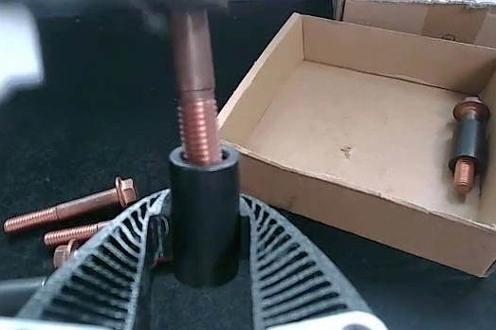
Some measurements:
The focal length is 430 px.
Q: When passing the short black cylindrical sleeve at (204, 217) over to the loose black sleeve at (7, 297), does the object travel rightward in the photo?
A: yes
B: no
A: B
Q: With scissors working down from the picture's top, which of the loose black sleeve at (7, 297) or the short black cylindrical sleeve at (204, 217) do they reach first?
A: the loose black sleeve
B: the short black cylindrical sleeve
A: B
Q: With the camera turned upside down around its lens axis, which side of the short black cylindrical sleeve at (204, 217) would the loose black sleeve at (7, 297) be on, left or right?
A: right
B: left
A: A
